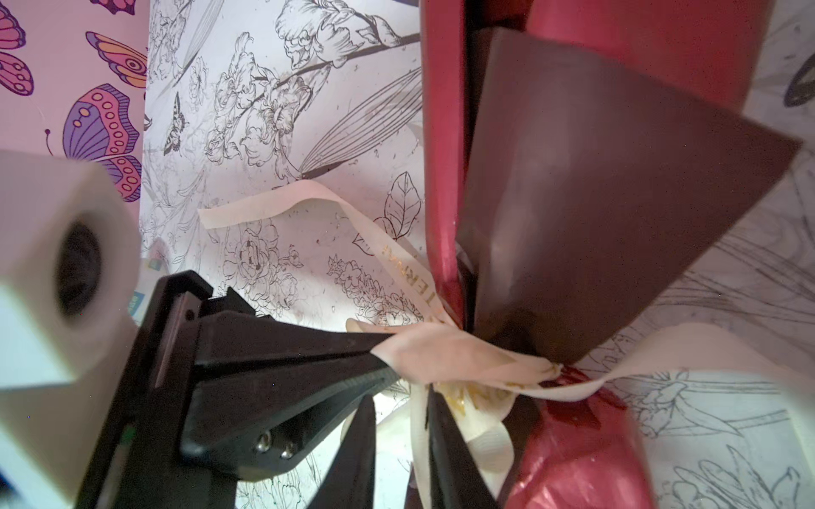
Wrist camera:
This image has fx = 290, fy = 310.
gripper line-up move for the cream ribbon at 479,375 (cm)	right 3 / up 1
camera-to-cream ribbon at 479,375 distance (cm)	10
